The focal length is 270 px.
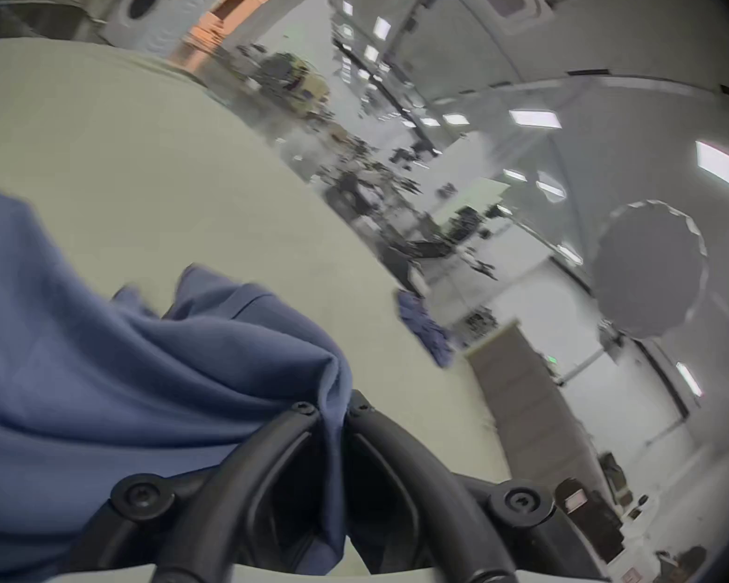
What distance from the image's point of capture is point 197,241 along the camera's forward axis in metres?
0.27

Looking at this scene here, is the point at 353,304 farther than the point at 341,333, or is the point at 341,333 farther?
the point at 353,304

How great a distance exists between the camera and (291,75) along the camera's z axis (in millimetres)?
4692

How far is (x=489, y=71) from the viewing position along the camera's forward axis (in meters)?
4.58

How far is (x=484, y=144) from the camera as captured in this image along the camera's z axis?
541.2 centimetres

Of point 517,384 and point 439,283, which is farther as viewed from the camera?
point 439,283

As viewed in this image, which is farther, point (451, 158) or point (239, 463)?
point (451, 158)

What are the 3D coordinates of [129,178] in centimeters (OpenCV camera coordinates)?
(-27.2, -13.1, 20.7)

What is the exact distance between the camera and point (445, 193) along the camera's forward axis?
19.306ft

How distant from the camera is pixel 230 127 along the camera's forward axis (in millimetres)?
582

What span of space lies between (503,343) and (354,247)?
3.330 feet

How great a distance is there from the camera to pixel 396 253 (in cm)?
268.5

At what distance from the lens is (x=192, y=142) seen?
37.2 cm

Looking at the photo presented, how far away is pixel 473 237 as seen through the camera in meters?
2.55

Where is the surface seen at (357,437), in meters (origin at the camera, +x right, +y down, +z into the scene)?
(-0.001, 0.049, 0.081)

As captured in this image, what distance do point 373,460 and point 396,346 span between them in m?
0.56

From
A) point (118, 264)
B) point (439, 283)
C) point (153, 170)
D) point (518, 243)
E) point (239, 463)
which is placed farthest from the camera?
point (439, 283)

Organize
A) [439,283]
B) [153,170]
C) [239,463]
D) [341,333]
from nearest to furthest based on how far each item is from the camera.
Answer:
[239,463], [153,170], [341,333], [439,283]

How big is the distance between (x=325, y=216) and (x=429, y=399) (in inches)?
23.47

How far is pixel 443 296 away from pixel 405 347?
118.21 inches

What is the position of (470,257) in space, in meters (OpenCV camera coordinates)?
(1.125, -0.346, 2.665)

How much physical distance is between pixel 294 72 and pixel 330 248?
6621 mm

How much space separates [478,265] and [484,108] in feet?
18.28
